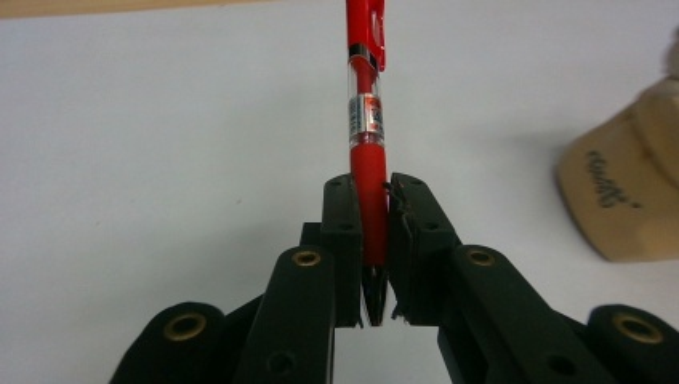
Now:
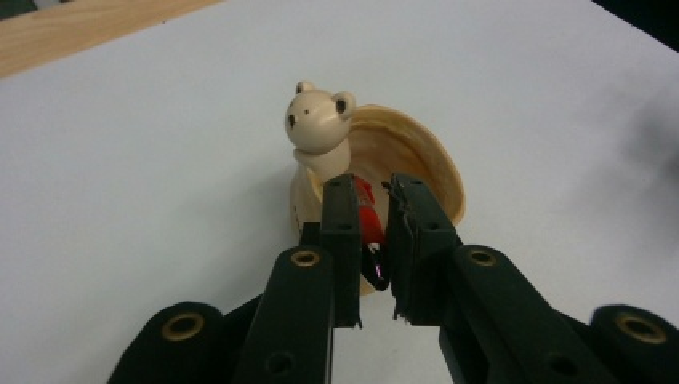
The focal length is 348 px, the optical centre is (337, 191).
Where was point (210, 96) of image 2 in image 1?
[476, 54]
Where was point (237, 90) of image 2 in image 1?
[500, 55]
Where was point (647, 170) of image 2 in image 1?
out of view
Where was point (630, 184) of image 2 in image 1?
out of view
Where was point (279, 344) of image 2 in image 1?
on the gripper
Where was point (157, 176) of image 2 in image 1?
[428, 101]
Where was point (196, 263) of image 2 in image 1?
[459, 179]
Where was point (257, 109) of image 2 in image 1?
[517, 76]
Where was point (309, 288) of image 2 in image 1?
on the gripper
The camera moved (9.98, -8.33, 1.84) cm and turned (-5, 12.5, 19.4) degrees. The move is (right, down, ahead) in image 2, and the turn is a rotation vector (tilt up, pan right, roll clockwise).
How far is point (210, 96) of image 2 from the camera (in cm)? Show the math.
In image 1: (476, 54)
Lens distortion: small
Without the rotation = (476, 54) rotated by (5, -12.5, -19.4) degrees = (342, -1)
Parallax in x = 342 - 210 = 132 px
Pixels from centre = 342 - 337 = 5 px
Depth = (focal length * move right - pixels from centre * move ahead) / parallax = (348 * 9.98 - 5 * 1.84) / 132 = (3473.04 - 9.2) / 132 = 3463.84 / 132 = 26.2 cm
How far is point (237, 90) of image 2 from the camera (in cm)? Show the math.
In image 1: (500, 55)
Lens distortion: small
Without the rotation = (500, 55) rotated by (5, -12.5, -19.4) degrees = (364, -5)
Parallax in x = 364 - 237 = 127 px
Pixels from centre = 364 - 337 = 27 px
Depth = (focal length * move right - pixels from centre * move ahead) / parallax = (348 * 9.98 - 27 * 1.84) / 127 = (3473.04 - 49.68) / 127 = 3423.36 / 127 = 27.0 cm
